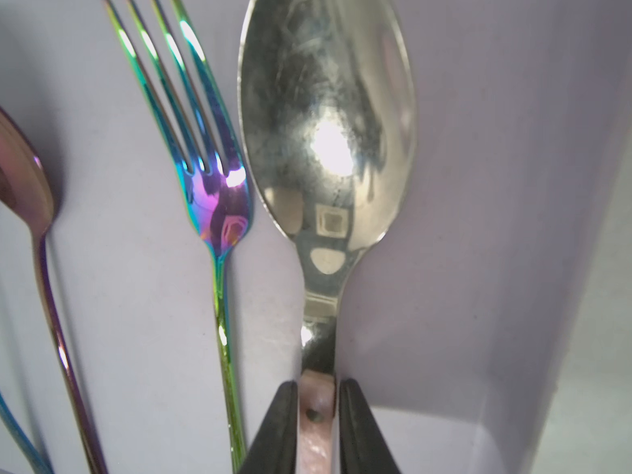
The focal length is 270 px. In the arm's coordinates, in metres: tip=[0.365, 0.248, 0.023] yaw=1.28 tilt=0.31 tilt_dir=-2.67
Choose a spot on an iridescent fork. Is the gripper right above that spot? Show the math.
Iridescent fork: at (209, 168)
Where the gripper would land: (322, 395)
Error right in the image: about -0.037 m
Error up in the image: about 0.072 m
Image right, in the arm's axes = (cos(yaw), sin(yaw)) = (cos(1.28), sin(1.28)) = (0.287, 0.958)
Image up, in the arm's axes = (-sin(yaw), cos(yaw)) = (-0.958, 0.287)
Move = error right * image right + error up * image up = -0.037 * (0.287, 0.958) + 0.072 * (-0.958, 0.287) = (-0.080, -0.015) m
Goal = tip + move = (0.365, 0.248) + (-0.080, -0.015) = (0.285, 0.233) m
Length of the move = sqrt((-0.080)^2 + (-0.015)^2) = 0.081 m
Lined up (within 0.02 m)? 0.081 >= 0.02, so no
